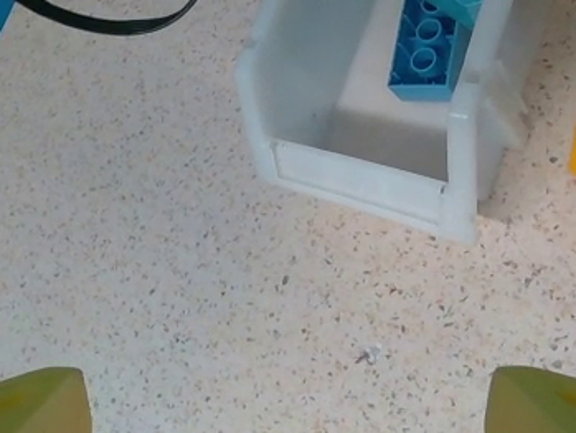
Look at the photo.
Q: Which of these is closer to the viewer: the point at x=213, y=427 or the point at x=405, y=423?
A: the point at x=405, y=423
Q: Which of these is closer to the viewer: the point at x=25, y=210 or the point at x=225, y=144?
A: the point at x=225, y=144
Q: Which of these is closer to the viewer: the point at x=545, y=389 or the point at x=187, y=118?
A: the point at x=545, y=389
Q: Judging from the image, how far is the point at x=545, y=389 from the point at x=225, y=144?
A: approximately 333 mm
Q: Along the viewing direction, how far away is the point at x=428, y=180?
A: approximately 276 mm
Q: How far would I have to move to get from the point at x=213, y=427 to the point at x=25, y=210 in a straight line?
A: approximately 239 mm
